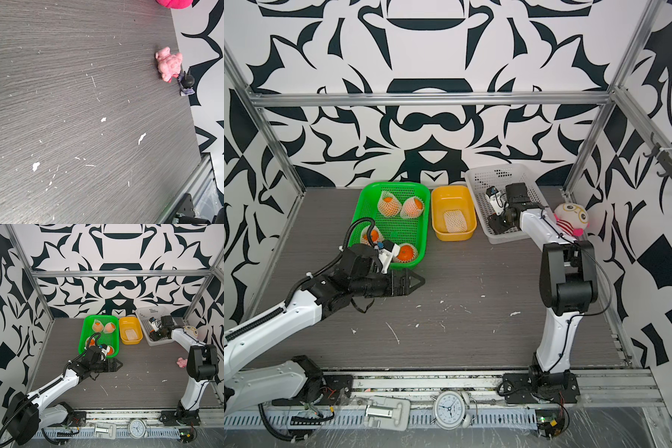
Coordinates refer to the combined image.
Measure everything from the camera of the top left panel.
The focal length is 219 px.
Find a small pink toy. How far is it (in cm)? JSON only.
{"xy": [168, 63], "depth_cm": 47.3}
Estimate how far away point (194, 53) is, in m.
0.645
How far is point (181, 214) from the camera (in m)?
0.470
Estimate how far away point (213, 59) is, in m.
0.616
